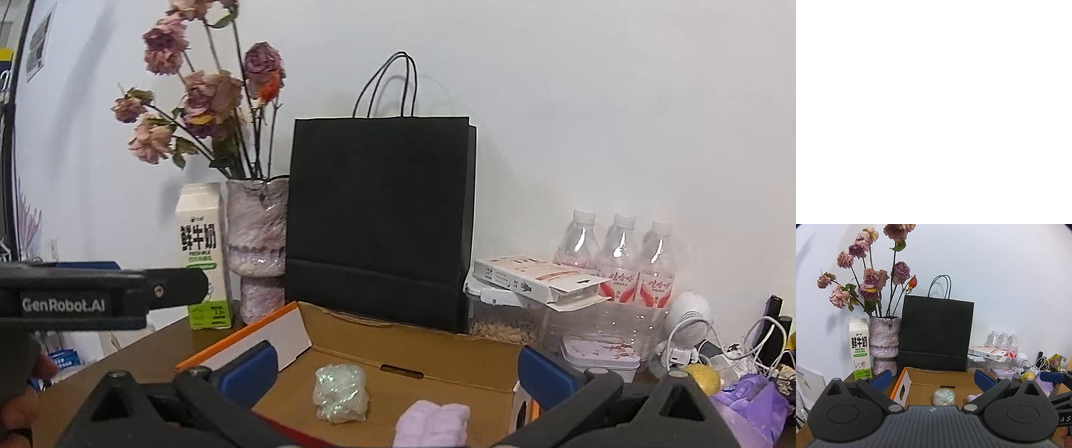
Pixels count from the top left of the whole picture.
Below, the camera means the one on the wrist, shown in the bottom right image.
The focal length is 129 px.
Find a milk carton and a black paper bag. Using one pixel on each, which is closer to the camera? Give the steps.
Milk carton: pixel (859, 348), depth ≈ 39.8 cm
Black paper bag: pixel (935, 334), depth ≈ 45.2 cm
Depths: 39.8 < 45.2
Answer: milk carton
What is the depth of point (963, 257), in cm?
49.9
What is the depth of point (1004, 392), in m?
0.076
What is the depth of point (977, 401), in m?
0.065
